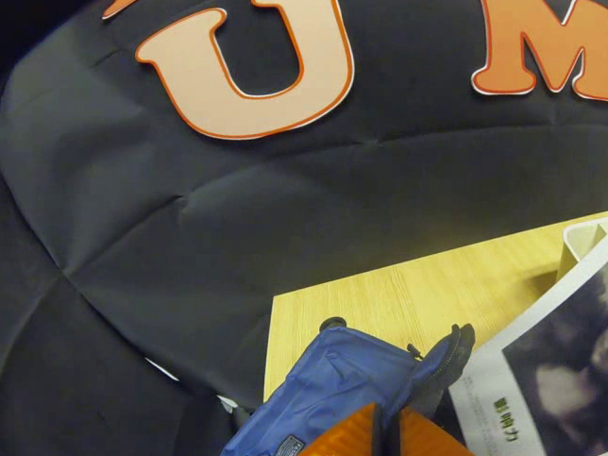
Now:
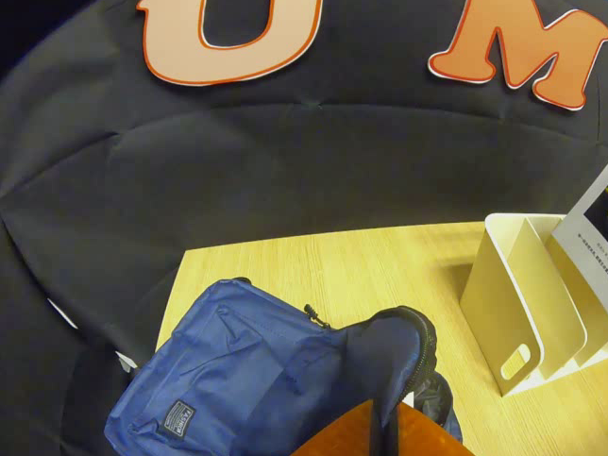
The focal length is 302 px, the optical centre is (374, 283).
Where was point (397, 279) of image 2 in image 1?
[484, 298]
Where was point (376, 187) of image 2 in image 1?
[450, 211]
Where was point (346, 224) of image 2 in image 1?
[428, 250]
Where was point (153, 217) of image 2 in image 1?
[236, 269]
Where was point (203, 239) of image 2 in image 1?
[289, 284]
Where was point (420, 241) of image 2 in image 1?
[499, 255]
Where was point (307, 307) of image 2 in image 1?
[409, 345]
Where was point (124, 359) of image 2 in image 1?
[225, 401]
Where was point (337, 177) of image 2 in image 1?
[412, 209]
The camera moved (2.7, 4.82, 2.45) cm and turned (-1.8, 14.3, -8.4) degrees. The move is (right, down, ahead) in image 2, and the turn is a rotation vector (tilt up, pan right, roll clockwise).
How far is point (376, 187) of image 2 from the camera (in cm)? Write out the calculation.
Match in image 1: (450, 211)
Lens distortion: too large to triangulate
Depth ≈ 58.3 cm
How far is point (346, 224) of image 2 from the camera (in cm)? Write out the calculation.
Match in image 1: (428, 250)
Lens distortion: too large to triangulate
Depth ≈ 65.8 cm
